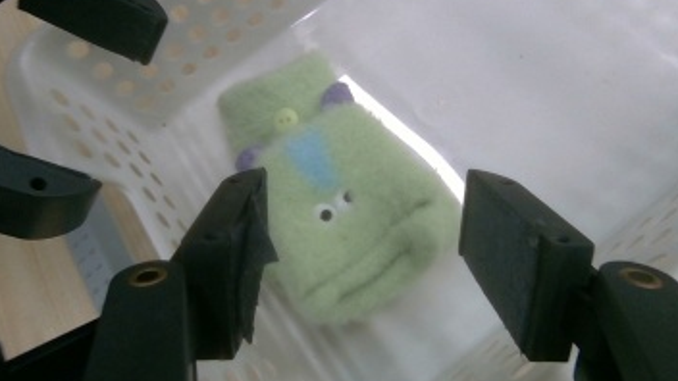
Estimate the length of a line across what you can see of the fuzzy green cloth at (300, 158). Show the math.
Real size: about 11.2 cm
Endpoints: (241, 85), (404, 288)
Apparent size = sqrt((404 - 241)^2 + (288 - 85)^2) = 260 px
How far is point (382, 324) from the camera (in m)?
0.186
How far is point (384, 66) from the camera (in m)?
0.228
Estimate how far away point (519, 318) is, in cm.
7.6
